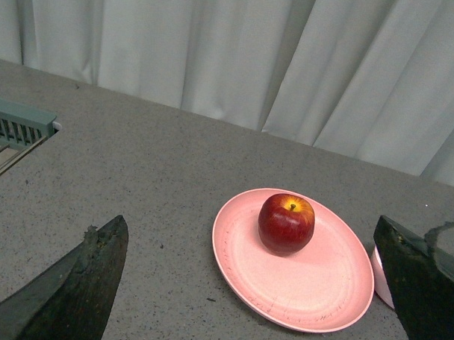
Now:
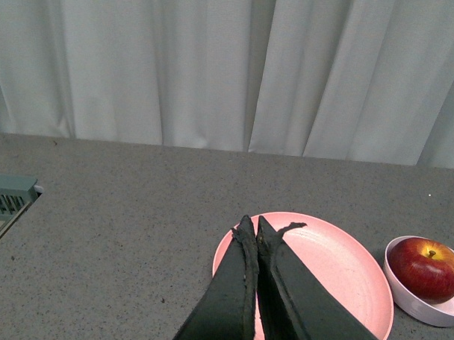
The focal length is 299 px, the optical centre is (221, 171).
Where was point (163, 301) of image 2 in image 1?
[161, 247]
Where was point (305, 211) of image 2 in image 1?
[307, 195]
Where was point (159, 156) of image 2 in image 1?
[175, 118]
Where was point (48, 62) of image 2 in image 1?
[85, 4]
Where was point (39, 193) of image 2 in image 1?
[57, 130]
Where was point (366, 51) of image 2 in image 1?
[397, 54]
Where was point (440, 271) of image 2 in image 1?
moved
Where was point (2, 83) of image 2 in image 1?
[36, 16]
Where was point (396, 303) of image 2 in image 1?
[375, 291]
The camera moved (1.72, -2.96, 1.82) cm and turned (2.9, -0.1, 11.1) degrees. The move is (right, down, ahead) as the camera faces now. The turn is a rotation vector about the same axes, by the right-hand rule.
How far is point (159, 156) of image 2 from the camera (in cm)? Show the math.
In image 1: (175, 118)
Lens distortion: small
With the camera's turn undone = (175, 118) rotated by (-2.9, 0.1, -11.1) degrees = (168, 143)
Disparity in y = 143 - 156 = -13 px
Pixels from centre = 143 - 171 = -28 px
Depth = (focal length * move down - pixels from centre * move ahead) / disparity = (299 * (-2.96) - (-28) * 1.82) / (-13) = (-885.04 - (-50.96)) / (-13) = -834.08 / (-13) = 64.2 cm
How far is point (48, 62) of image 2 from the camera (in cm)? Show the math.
In image 1: (85, 4)
Lens distortion: small
With the camera's turn undone = (85, 4) rotated by (-2.9, 0.1, -11.1) degrees = (61, 52)
Disparity in x = 61 - 48 = 13 px
Pixels from centre = 61 - 221 = -160 px
Depth = (focal length * move right - pixels from centre * move ahead) / disparity = (299 * 1.72 - (-160) * 1.82) / 13 = (514.28 - (-291.2)) / 13 = 805.48 / 13 = 62.0 cm
